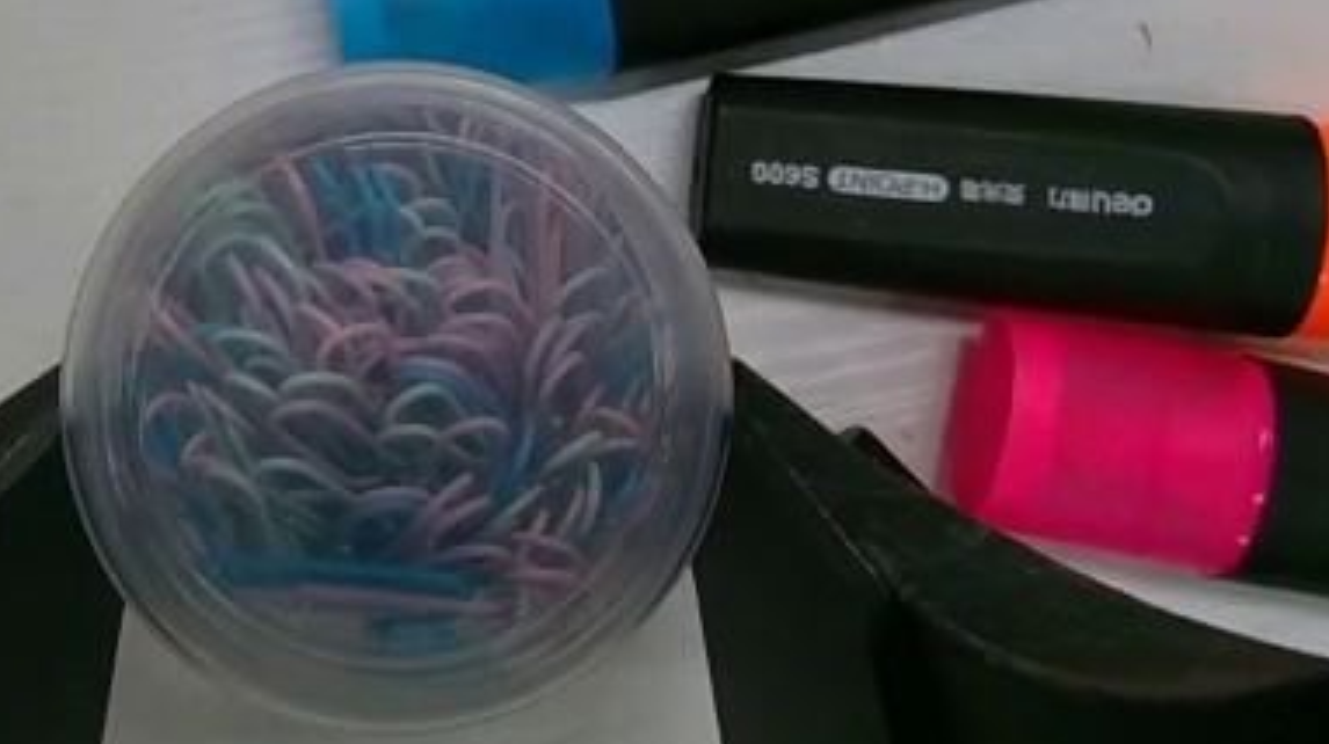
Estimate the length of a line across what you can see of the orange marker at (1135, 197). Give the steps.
Real span ≈ 2.5 cm
Endpoints: (1126, 318), (1142, 106)
Span in the image = √((1142 − 1126)² + (318 − 106)²) = 213 px
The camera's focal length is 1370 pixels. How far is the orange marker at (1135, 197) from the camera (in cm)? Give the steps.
Distance from the camera = focal length × real span ÷ span in the image = 1370 × 2.5 ÷ 213 = 16.1 cm
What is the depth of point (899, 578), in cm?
8.3
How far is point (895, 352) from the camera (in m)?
0.174
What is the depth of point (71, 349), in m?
0.125
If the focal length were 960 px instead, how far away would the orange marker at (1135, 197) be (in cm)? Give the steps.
Distance from the camera = focal length × real span ÷ span in the image = 960 × 2.5 ÷ 213 = 11.3 cm
